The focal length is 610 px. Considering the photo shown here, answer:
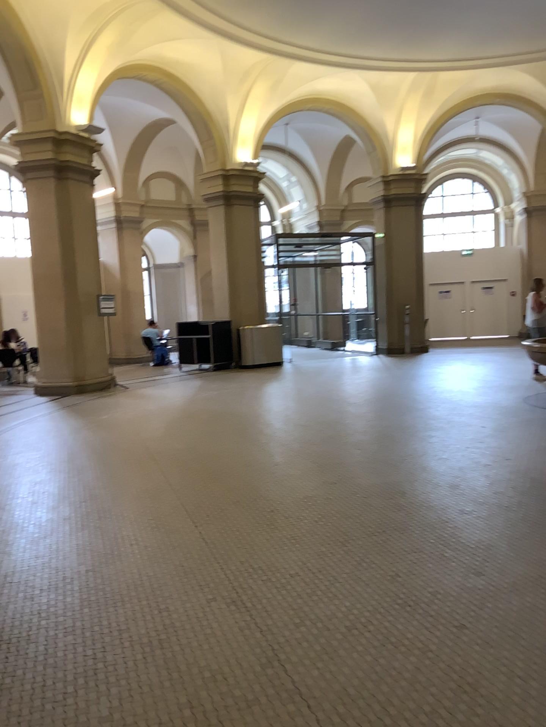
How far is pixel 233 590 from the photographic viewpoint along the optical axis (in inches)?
120

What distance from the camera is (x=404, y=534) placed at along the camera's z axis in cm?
369

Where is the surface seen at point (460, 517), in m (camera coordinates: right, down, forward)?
(1.21, 1.01, 3.92)

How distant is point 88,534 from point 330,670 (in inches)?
83.7

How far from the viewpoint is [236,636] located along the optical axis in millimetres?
2629

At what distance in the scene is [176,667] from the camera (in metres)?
2.42

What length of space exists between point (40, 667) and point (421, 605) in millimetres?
1684

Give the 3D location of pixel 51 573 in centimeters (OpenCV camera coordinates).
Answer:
(-124, 118, 336)

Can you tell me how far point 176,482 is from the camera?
16.2ft

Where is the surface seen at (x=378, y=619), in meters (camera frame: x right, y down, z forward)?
(0.47, 1.16, 2.72)

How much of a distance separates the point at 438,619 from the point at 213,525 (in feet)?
5.60

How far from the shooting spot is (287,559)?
11.1ft

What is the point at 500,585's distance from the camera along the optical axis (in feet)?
9.82

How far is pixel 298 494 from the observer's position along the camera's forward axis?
4.52 metres

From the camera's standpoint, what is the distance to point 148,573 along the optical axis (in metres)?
3.30
